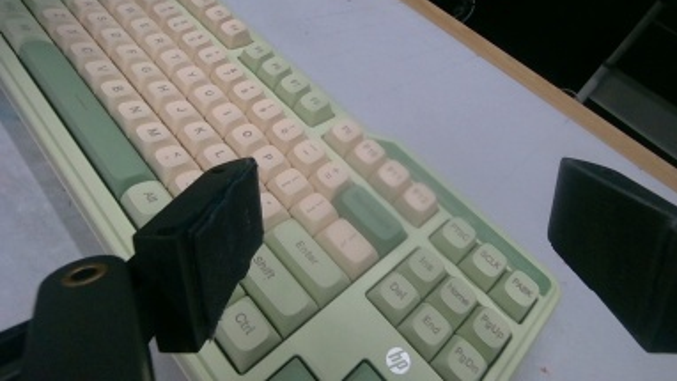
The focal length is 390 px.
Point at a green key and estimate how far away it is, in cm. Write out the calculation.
Position in the image: (358, 208)
Endpoints: (344, 191), (395, 245)
Apparent size = √((395 - 344)² + (245 - 191)²) = 74 px
Physical size ≈ 3.6 cm
Depth = focal length · physical size / apparent size = 390 · 3.6 / 74 = 19.0 cm
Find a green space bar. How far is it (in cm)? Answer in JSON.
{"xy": [110, 153], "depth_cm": 17.6}
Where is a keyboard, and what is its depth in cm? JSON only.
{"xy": [392, 291], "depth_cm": 16.7}
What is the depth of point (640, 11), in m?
1.333
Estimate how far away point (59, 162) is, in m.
0.176
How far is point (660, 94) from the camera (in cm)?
138.9
